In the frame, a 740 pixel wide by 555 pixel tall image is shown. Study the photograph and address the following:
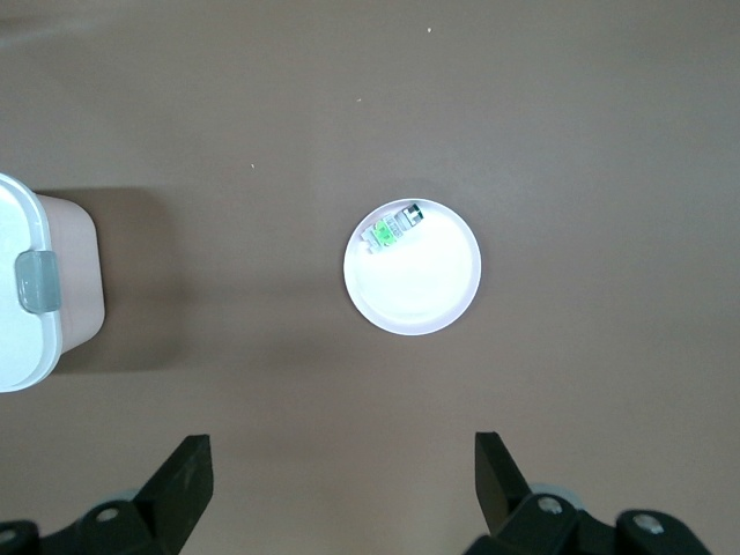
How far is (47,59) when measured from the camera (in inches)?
23.06

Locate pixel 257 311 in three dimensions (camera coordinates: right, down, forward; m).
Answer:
(-0.161, 0.045, 0.626)

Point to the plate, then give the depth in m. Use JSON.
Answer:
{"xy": [416, 301], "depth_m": 0.620}

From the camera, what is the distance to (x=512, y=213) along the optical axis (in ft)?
2.000

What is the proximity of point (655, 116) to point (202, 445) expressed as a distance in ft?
2.234

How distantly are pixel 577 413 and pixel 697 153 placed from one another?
39.4cm

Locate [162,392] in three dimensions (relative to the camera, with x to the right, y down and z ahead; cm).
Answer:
(-30.2, 16.3, 63.9)

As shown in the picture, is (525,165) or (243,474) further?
(243,474)

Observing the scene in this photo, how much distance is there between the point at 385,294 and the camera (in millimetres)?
619

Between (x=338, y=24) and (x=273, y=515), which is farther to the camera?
(x=273, y=515)

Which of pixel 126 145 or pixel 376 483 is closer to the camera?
pixel 126 145

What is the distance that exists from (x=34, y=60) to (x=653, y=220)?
0.859 metres

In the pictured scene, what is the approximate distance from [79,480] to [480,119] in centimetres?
77.4

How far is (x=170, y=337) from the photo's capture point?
630mm

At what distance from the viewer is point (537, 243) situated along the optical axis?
0.614 m

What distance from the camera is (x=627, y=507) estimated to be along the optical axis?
0.660 m

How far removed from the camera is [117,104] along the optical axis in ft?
1.944

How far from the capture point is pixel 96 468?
2.144ft
